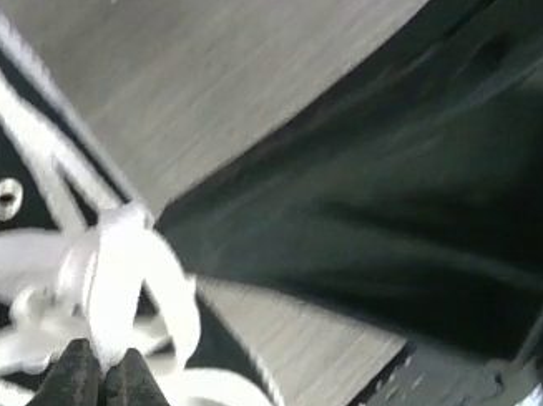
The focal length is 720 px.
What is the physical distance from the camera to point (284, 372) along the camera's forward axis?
0.322m

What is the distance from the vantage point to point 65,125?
179mm

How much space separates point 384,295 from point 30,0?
0.130 m

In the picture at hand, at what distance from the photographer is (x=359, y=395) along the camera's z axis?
1.203 feet

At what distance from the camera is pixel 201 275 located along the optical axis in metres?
0.161

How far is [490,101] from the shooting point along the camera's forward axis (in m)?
0.134

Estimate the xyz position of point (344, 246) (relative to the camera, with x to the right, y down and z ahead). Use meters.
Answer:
(0.014, 0.009, 0.155)

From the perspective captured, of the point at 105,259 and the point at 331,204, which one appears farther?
the point at 331,204

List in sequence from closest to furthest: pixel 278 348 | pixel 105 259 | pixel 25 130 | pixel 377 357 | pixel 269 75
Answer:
pixel 105 259 → pixel 25 130 → pixel 269 75 → pixel 278 348 → pixel 377 357

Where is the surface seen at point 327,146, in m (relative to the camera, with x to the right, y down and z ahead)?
(0.010, -0.010, 0.141)

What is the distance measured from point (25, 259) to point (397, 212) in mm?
79

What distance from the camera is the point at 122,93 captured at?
0.764 ft

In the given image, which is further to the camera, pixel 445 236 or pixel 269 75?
pixel 269 75

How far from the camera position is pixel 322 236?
0.154 m

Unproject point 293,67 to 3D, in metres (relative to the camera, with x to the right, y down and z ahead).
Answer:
(0.006, -0.050, 0.279)

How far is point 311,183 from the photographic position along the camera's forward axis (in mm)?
145

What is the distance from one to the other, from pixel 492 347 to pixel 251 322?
15.7 cm

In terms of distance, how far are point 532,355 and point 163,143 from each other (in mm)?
140

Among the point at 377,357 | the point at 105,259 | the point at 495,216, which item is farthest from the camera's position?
the point at 377,357

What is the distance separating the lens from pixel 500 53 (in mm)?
124

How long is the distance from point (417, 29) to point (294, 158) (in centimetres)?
3.3

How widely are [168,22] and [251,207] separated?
0.364ft
